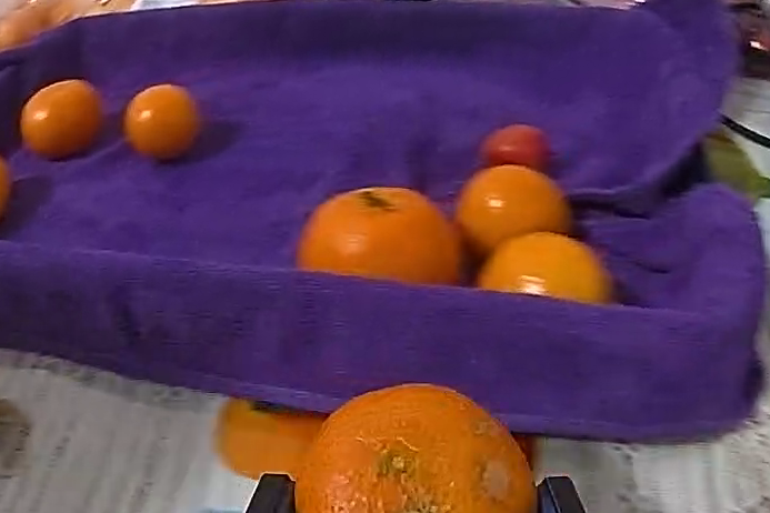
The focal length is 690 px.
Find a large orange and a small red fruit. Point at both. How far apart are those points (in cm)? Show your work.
Large orange: pixel (417, 499), depth ≈ 10.0 cm
Small red fruit: pixel (516, 143), depth ≈ 22.7 cm
Gap in the image plane ≈ 9.3 cm
Depth gap = 22.7 - 10.0 = 12.7 cm
Straight-line distance = sqrt(gap in the image plane^2 + depth gap^2) = sqrt(9.3^2 + 12.7^2) = 15.7 cm
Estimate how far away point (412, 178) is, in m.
0.242
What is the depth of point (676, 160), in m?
0.196
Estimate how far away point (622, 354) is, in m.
0.147
